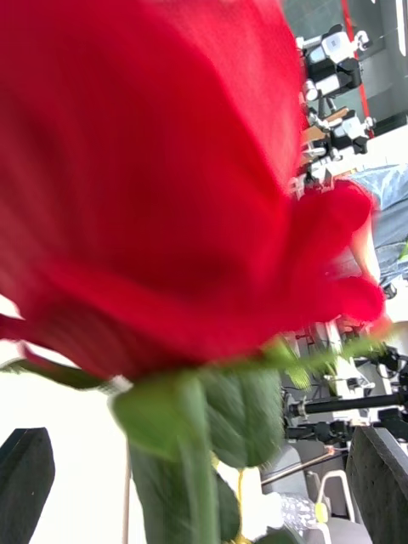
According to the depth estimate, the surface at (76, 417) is 18.8 inches from the camera.
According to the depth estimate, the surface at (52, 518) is 16.1 inches from the camera.
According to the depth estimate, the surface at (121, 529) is 19.2 inches from the camera.
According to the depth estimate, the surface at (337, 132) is 135.2 inches from the camera.
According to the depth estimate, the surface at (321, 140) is 140.6 inches from the camera.
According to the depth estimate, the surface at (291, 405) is 42.5 inches from the camera.
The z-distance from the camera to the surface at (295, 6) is 219.5 inches.
